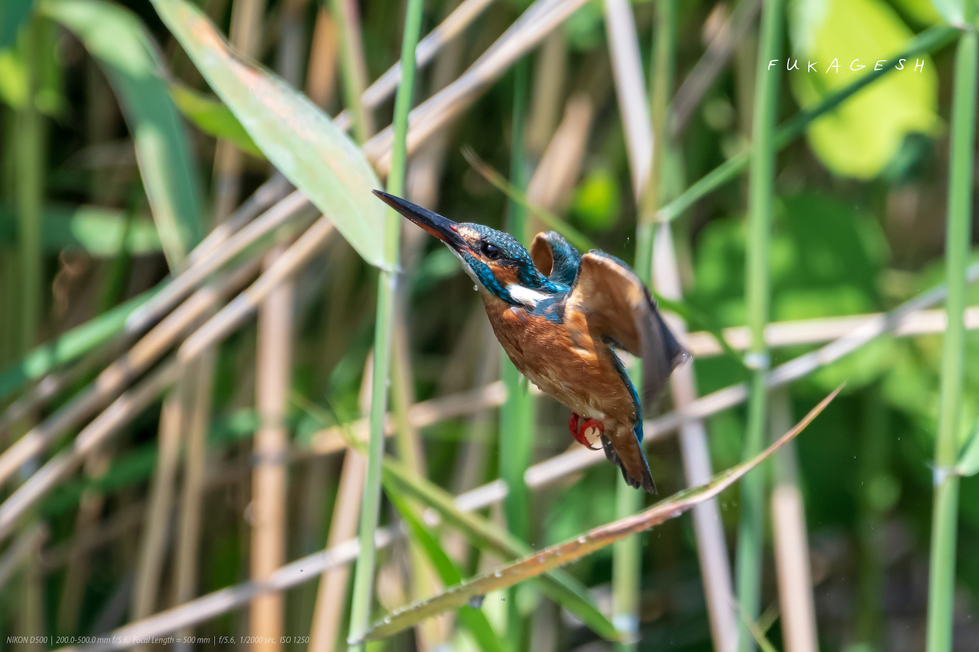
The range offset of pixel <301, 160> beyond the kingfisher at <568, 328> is 77 mm.
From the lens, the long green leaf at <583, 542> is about 502 mm away.
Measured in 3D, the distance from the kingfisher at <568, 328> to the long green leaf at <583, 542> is 89 mm.
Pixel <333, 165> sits 561 mm from the camera.
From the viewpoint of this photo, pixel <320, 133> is 563 mm away.
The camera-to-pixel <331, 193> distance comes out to 557 mm.
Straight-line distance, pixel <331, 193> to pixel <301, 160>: 22 mm.
